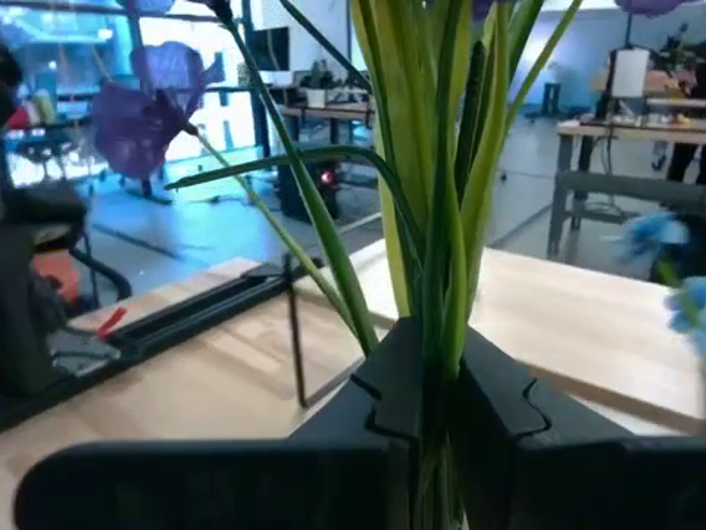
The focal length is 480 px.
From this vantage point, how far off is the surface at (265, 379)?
about 0.57 metres
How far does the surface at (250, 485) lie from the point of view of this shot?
about 0.04 metres
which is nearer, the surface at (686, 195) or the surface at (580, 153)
the surface at (686, 195)
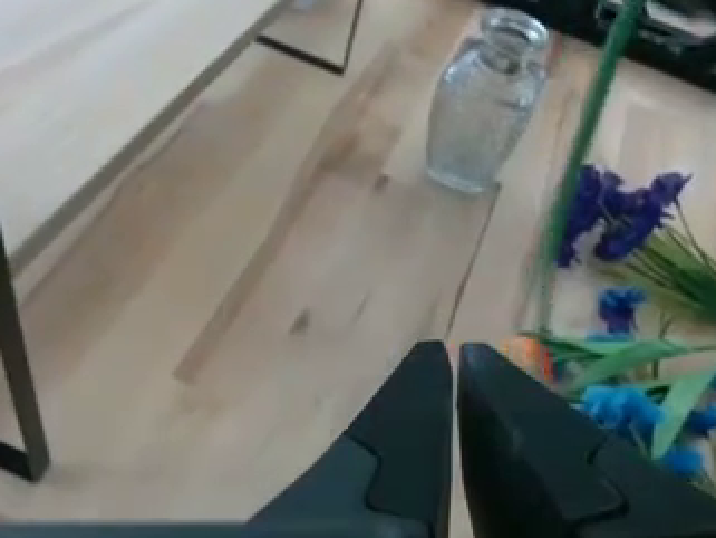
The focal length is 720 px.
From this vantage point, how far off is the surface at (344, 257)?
about 0.43 metres
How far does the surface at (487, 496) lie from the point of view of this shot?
about 0.09 metres
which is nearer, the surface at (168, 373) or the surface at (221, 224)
the surface at (168, 373)
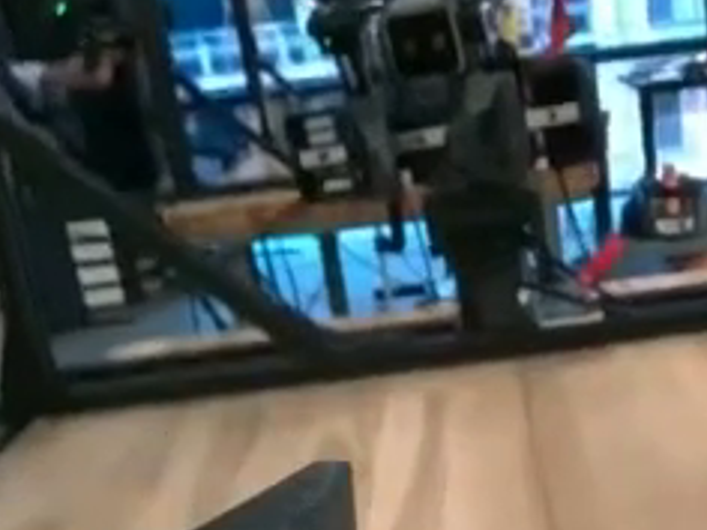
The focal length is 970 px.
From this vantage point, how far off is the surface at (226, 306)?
about 0.78 metres
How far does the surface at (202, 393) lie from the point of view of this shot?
about 0.79 metres
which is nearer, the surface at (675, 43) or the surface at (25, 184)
the surface at (25, 184)
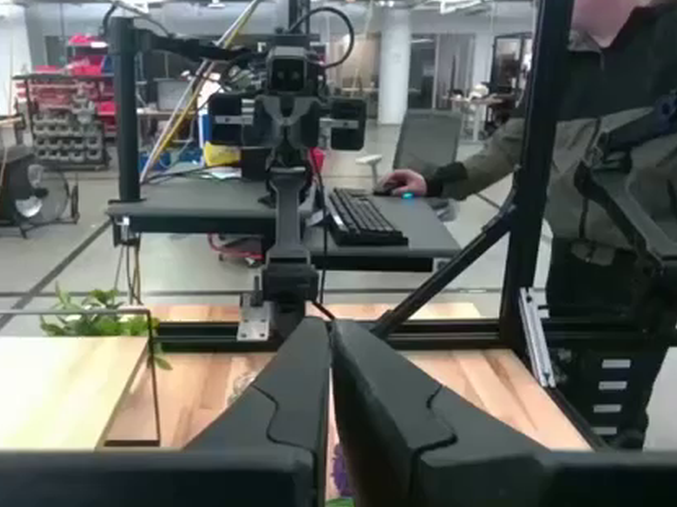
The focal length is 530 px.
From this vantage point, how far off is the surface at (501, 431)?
about 0.06 metres
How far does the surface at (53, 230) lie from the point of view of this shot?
about 3.22 metres
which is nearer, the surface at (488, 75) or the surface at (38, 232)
the surface at (38, 232)
